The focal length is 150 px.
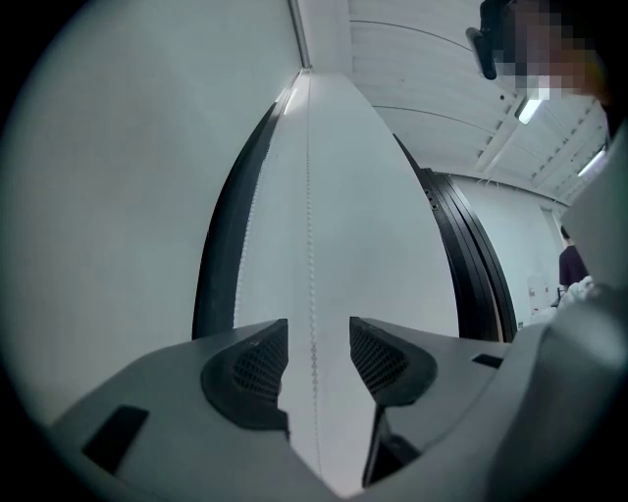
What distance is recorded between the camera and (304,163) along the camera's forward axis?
8.74 inches

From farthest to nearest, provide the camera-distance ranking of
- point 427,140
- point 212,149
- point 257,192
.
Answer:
point 427,140 > point 257,192 > point 212,149

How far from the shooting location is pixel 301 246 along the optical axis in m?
0.17

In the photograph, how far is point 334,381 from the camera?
11.5 cm

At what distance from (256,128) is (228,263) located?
0.27 metres

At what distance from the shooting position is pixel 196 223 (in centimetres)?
13.2

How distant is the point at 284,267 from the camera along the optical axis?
16.5 cm

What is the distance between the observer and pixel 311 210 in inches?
7.33

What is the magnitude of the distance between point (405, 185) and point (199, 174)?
0.26 meters

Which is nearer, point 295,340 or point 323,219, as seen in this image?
point 295,340

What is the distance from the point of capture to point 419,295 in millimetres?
131

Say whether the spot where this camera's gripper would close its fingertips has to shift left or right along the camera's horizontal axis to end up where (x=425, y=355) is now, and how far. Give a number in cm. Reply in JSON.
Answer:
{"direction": "right", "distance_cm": 3.0}

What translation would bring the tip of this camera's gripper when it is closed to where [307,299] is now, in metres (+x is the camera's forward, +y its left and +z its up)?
(0.038, 0.016, 0.002)

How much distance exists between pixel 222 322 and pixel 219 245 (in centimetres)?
8.3

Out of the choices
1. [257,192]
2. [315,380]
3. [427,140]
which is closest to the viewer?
[315,380]

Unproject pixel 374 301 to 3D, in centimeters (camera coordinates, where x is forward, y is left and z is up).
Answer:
(13.7, -5.8, -5.2)

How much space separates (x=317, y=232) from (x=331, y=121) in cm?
28.4

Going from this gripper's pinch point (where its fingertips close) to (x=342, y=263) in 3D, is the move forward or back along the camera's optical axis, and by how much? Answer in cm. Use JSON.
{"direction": "forward", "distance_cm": 4.6}

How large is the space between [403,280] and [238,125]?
1.072 ft

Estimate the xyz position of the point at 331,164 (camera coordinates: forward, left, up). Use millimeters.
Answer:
(212, -24, 134)

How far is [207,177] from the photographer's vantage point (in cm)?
14.3

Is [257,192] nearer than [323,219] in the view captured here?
No

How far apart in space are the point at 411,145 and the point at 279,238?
1853mm

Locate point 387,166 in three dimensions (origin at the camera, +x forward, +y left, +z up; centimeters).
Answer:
(19.5, -10.8, 12.8)

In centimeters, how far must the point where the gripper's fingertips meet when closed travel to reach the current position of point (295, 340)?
5.4

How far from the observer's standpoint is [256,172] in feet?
0.71
